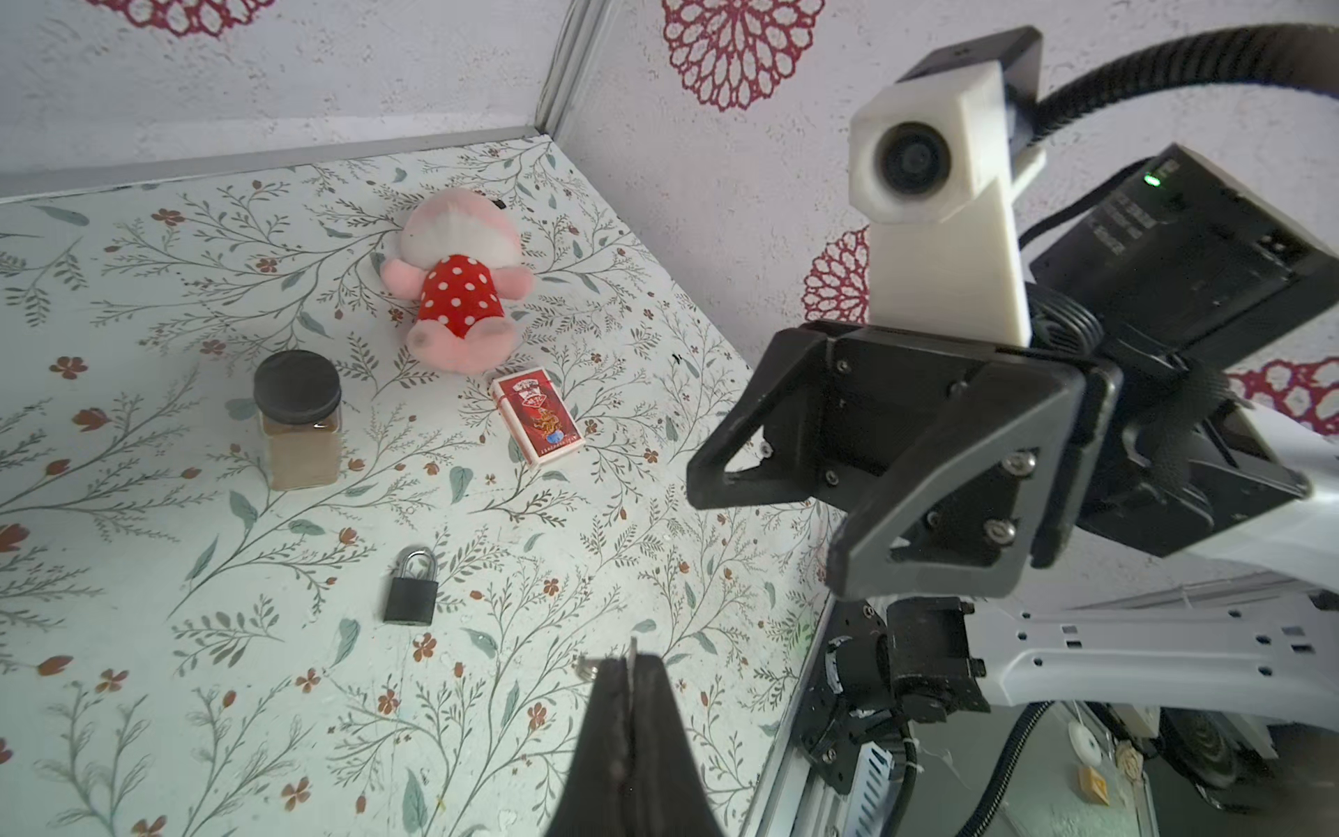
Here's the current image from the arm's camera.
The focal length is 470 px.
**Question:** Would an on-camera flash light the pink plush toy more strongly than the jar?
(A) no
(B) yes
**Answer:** A

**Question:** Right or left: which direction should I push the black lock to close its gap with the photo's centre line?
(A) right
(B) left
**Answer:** A

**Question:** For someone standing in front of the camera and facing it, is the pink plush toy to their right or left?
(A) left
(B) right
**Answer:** B

